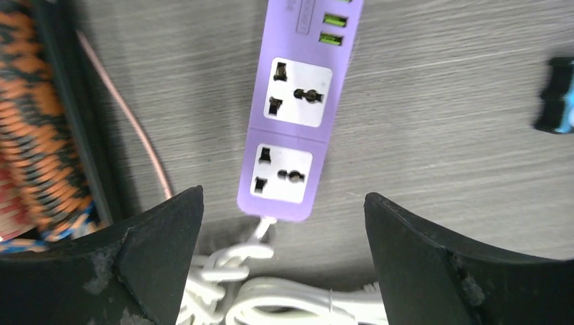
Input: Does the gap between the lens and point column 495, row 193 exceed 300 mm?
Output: nope
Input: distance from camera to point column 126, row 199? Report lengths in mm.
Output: 211 mm
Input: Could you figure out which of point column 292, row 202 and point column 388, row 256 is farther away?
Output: point column 292, row 202
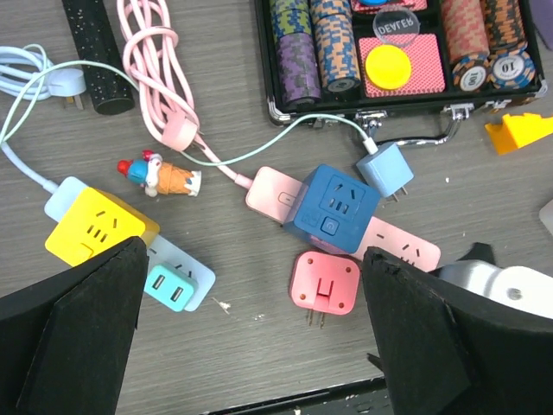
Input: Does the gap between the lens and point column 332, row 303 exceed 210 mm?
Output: yep
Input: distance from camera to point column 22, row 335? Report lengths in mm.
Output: 68 mm
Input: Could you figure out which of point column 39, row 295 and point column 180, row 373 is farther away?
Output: point column 180, row 373
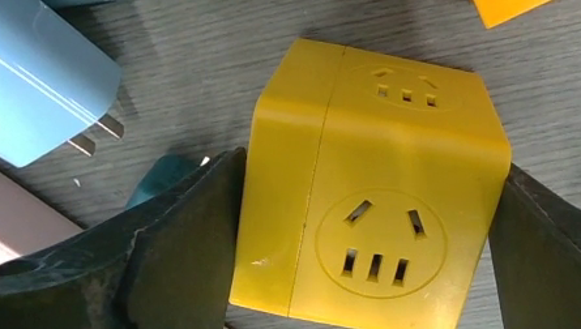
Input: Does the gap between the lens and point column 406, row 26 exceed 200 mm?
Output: nope
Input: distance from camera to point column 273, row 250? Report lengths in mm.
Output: 137 mm
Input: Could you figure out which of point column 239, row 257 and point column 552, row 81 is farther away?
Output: point column 552, row 81
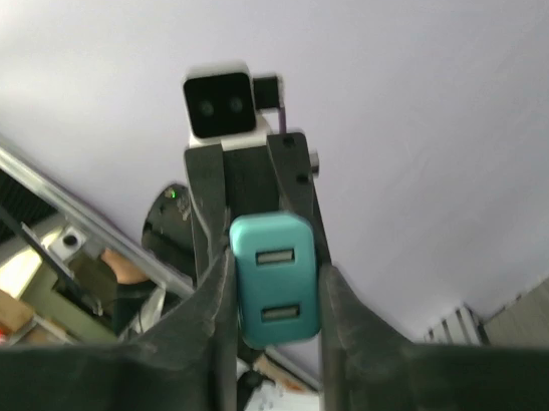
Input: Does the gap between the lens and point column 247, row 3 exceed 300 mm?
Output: yep
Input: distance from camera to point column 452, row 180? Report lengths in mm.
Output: 634 mm
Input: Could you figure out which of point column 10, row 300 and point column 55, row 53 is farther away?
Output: point column 10, row 300
